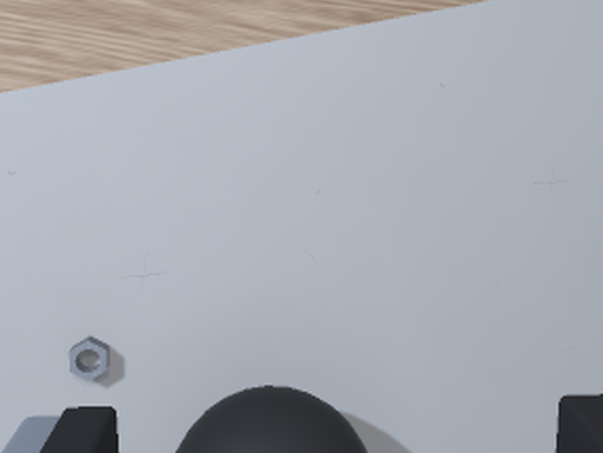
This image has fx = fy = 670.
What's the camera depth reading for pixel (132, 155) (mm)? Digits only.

242

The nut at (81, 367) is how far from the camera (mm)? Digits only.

244

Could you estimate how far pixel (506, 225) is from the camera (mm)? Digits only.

268

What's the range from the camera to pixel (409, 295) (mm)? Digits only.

264

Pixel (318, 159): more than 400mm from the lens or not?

Nope.

